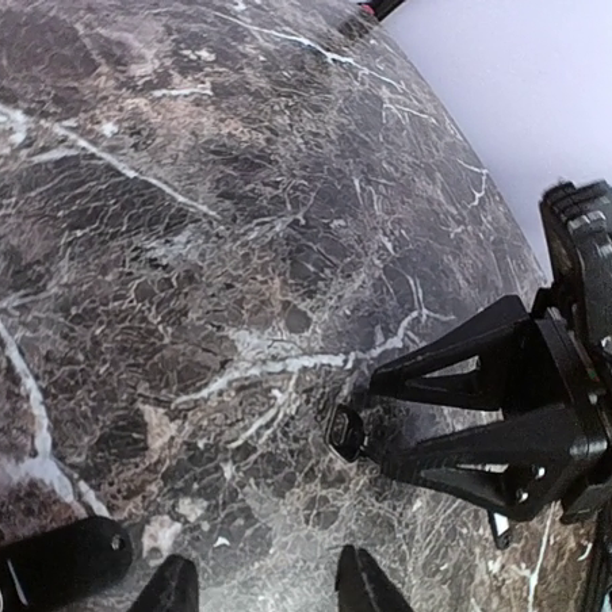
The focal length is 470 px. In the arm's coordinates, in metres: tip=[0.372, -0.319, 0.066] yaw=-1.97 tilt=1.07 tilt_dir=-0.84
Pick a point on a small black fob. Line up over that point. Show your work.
Small black fob: at (62, 565)
Where the gripper would land: (166, 567)
Offset right in the picture ~ -0.033 m
Offset up in the picture ~ -0.002 m
Picture right, in the arm's axes = (cos(yaw), sin(yaw)) = (cos(-1.97), sin(-1.97)) = (-0.389, -0.921)
Picture up, in the arm's axes = (-sin(yaw), cos(yaw)) = (0.921, -0.389)
Move = offset right * picture right + offset up * picture up = -0.033 * (-0.389, -0.921) + (-0.002) * (0.921, -0.389) = (0.011, 0.031) m
Goal = tip + move = (0.372, -0.319) + (0.011, 0.031) = (0.383, -0.288) m
Distance to move = sqrt(0.011**2 + 0.031**2) = 0.033 m
Already lined up (within 0.02 m)? 0.033 >= 0.02, so no
